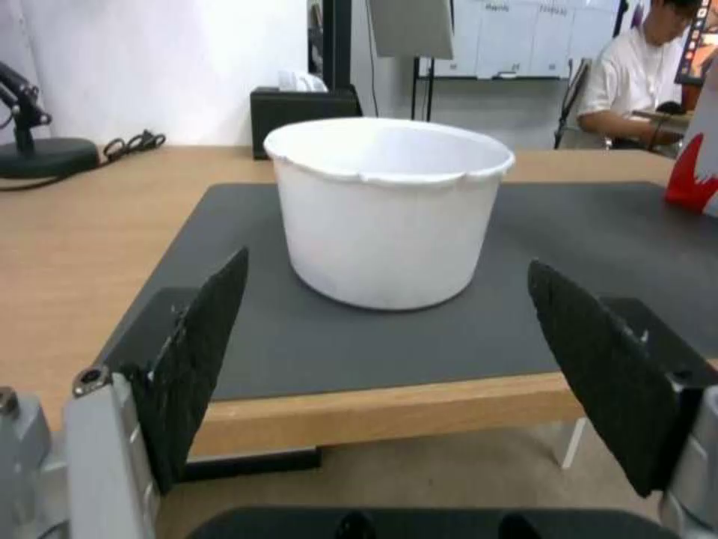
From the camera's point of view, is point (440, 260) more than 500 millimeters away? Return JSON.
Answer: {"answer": false}
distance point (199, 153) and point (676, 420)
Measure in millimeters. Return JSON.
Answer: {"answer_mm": 828}
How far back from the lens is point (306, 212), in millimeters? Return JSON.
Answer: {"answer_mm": 302}
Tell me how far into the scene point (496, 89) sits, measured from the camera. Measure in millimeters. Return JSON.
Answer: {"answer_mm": 3114}
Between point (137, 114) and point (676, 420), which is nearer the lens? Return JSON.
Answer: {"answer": "point (676, 420)"}
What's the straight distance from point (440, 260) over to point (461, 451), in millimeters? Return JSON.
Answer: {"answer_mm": 1056}
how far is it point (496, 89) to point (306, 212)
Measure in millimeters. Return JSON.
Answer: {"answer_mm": 3275}
